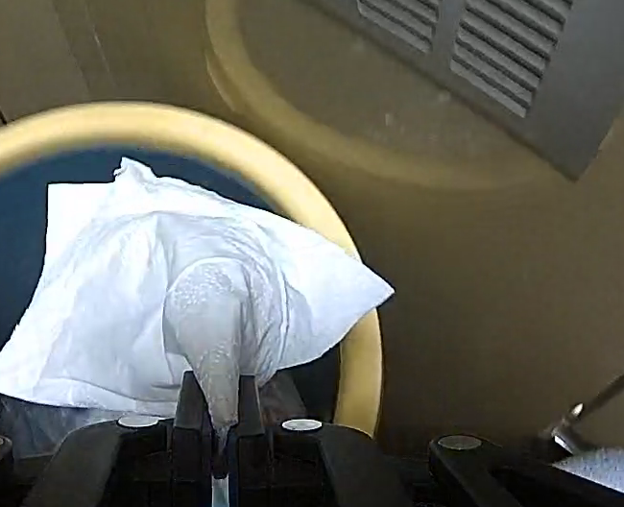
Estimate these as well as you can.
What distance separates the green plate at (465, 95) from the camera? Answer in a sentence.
I don't see a green plate.
